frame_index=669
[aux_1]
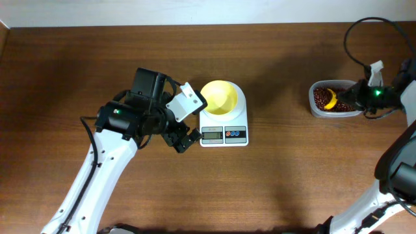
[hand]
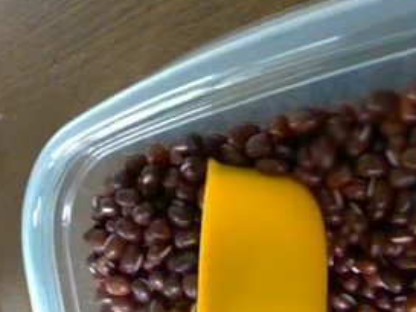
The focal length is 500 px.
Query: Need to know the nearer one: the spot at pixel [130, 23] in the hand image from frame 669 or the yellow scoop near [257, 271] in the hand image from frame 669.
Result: the yellow scoop near [257, 271] in the hand image from frame 669
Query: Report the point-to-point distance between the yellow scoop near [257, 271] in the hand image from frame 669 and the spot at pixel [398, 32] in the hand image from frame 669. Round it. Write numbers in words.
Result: five centimetres
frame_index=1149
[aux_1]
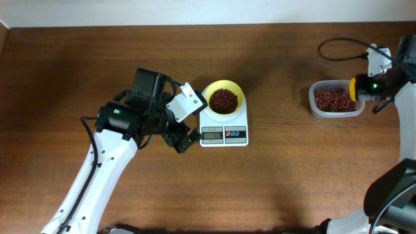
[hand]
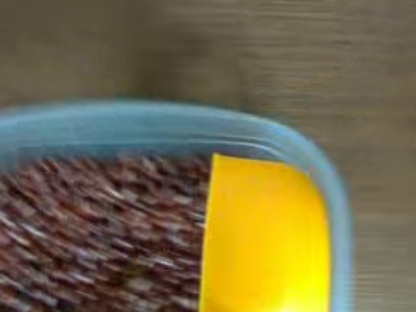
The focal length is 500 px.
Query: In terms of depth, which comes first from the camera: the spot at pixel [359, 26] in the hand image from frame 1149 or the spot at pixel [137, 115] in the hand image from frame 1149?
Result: the spot at pixel [137, 115] in the hand image from frame 1149
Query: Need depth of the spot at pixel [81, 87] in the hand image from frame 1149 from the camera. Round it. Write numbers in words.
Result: twenty-six centimetres
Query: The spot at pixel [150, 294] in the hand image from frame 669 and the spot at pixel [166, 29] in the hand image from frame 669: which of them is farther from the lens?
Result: the spot at pixel [166, 29] in the hand image from frame 669
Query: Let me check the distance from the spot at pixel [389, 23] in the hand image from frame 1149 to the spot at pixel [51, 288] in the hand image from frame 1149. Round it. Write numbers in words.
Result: twenty-one centimetres
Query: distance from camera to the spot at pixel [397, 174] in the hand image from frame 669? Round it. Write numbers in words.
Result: eleven centimetres
